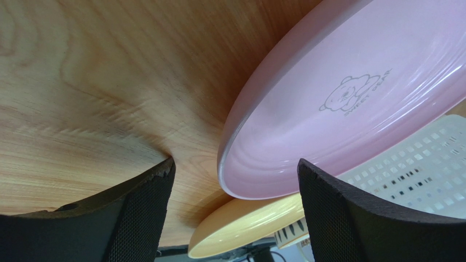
fingertip distance (the pink plate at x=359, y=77): 0.095 m
